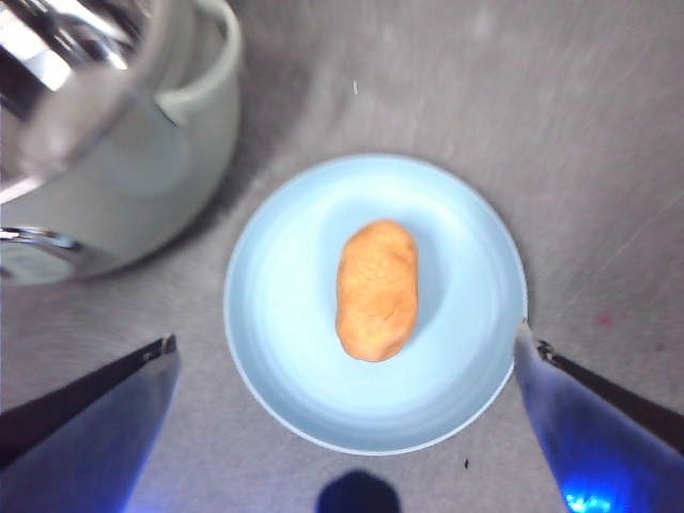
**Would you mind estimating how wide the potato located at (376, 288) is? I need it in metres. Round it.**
0.05 metres

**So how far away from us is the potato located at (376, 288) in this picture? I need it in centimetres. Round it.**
28 centimetres

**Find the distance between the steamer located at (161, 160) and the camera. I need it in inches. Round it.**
11 inches

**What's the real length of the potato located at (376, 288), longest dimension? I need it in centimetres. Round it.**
9 centimetres

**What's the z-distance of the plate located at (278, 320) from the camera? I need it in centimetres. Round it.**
34 centimetres

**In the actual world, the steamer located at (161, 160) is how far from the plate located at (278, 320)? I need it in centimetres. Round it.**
13 centimetres

